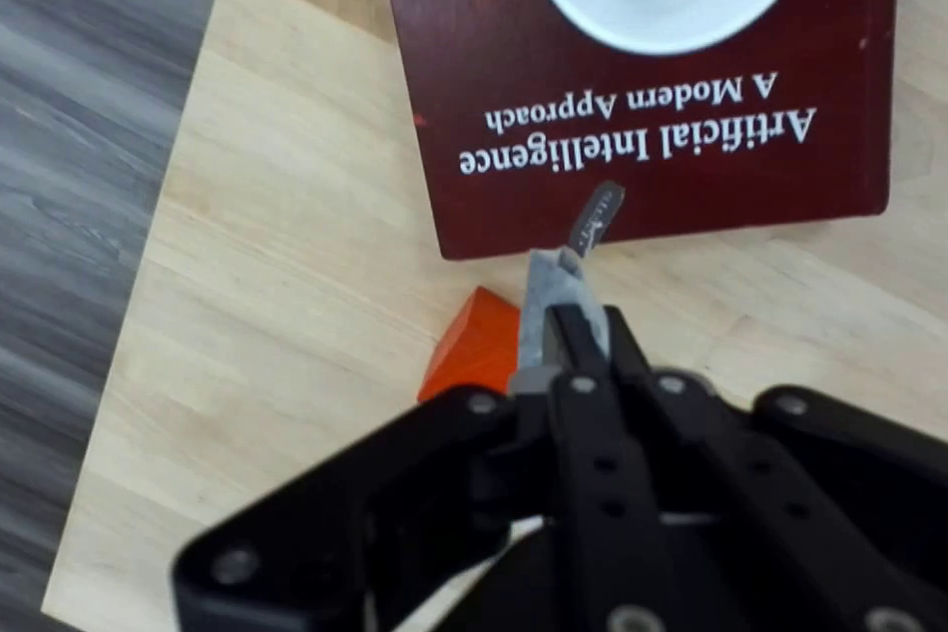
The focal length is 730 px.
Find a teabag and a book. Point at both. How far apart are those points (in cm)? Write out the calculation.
Teabag: at (547, 288), depth ≈ 18.3 cm
Book: at (501, 216), depth ≈ 33.7 cm
Difference in the image plane ≈ 3.2 cm
Depth difference = 33.7 - 18.3 = 15.4 cm
Straight-line distance = sqrt(difference in the image plane^2 + depth difference^2) = sqrt(3.2^2 + 15.4^2) = 15.7 cm
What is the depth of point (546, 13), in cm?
29.9
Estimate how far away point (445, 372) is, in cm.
35.5
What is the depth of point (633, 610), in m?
0.071
